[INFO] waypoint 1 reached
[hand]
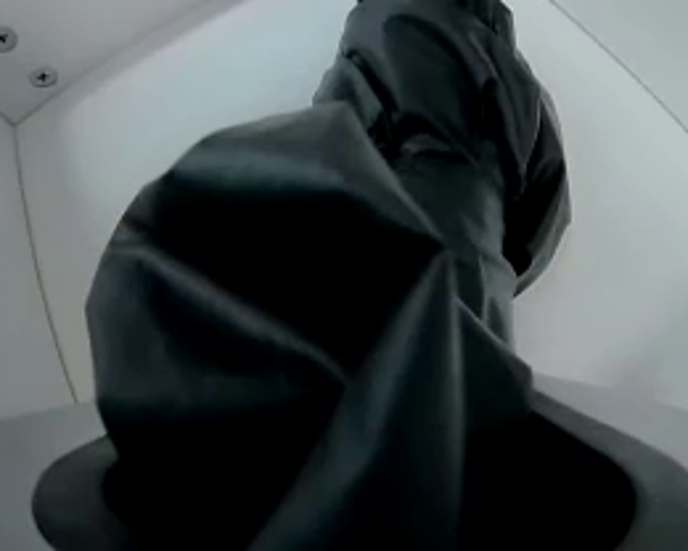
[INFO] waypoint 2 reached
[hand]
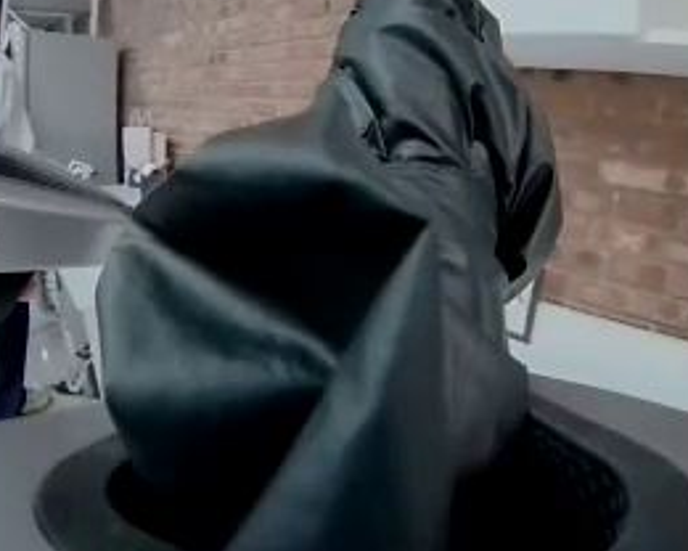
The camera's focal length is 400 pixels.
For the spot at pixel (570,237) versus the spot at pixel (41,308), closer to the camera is the spot at pixel (570,237).
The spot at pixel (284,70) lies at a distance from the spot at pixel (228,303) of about 118.5 centimetres.
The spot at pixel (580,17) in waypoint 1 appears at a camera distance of 13.1 centimetres.
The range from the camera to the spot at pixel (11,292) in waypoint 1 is 14.6 centimetres.
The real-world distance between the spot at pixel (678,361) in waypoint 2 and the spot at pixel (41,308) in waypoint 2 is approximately 265.8 centimetres.
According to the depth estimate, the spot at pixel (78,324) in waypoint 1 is 15.4 centimetres from the camera.
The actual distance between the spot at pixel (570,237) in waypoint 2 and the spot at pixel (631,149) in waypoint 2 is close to 19.8 centimetres.
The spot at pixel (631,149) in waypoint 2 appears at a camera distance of 57.1 centimetres.
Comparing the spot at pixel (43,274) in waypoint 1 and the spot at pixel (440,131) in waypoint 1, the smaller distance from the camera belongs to the spot at pixel (440,131) in waypoint 1.
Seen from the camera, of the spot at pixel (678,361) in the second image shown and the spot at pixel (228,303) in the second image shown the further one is the spot at pixel (678,361) in the second image shown.
